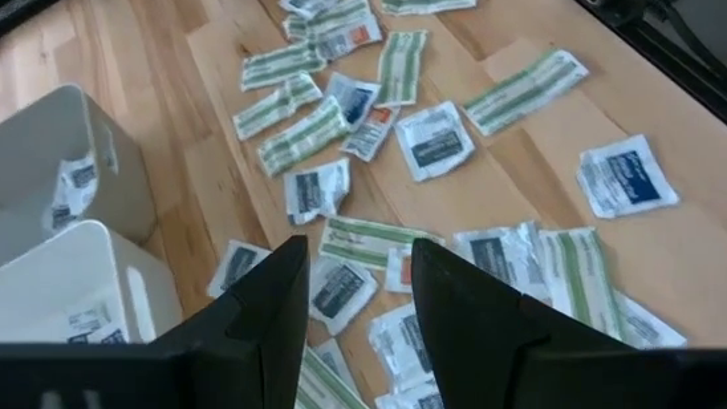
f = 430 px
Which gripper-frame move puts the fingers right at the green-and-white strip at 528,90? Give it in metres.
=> 0.142 to the right, then 0.014 up, then 0.238 forward
